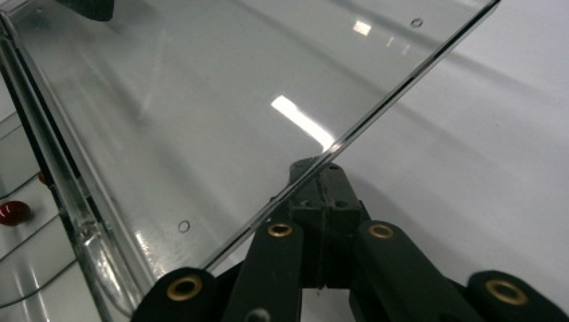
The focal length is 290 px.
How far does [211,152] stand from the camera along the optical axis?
13.4cm

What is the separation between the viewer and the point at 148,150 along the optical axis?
0.467ft

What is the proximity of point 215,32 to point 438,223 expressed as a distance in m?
0.155

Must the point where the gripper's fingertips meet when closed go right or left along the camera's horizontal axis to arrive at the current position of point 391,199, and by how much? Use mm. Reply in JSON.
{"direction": "right", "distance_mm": 31}

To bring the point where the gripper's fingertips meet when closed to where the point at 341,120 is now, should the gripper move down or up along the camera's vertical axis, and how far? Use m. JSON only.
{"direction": "up", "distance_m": 0.024}

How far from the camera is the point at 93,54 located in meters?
0.192

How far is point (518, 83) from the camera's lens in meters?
0.119

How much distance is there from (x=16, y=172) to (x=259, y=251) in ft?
0.548

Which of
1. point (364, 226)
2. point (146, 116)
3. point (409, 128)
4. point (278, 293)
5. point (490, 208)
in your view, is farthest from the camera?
point (146, 116)

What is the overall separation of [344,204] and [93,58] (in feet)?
0.648

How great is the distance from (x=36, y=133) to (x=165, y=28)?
121 millimetres

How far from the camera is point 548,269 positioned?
0.289 feet

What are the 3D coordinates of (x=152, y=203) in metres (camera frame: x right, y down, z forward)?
(-0.058, 0.019, 0.128)

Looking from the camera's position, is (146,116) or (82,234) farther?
(146,116)

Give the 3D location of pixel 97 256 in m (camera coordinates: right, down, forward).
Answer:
(-0.046, 0.023, 0.071)

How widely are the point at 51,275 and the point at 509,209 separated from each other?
0.586 feet

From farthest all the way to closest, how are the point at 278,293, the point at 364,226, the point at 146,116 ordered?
1. the point at 146,116
2. the point at 364,226
3. the point at 278,293

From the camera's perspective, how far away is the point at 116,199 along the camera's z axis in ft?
0.439

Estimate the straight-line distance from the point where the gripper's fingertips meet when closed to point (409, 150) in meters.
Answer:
0.042

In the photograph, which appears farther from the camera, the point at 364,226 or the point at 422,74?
the point at 422,74

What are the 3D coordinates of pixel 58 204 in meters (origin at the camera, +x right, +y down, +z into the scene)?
(-0.063, 0.012, 0.081)

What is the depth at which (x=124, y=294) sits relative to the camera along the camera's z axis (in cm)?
6.4

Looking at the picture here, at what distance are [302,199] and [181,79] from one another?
0.386 feet

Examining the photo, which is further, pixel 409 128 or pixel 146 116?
pixel 146 116

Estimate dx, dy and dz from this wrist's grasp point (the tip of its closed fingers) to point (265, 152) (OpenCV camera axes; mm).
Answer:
(-17, -10, 16)

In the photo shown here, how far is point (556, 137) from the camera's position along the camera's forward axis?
4.15 inches

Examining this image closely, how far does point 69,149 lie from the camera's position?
8.9 centimetres
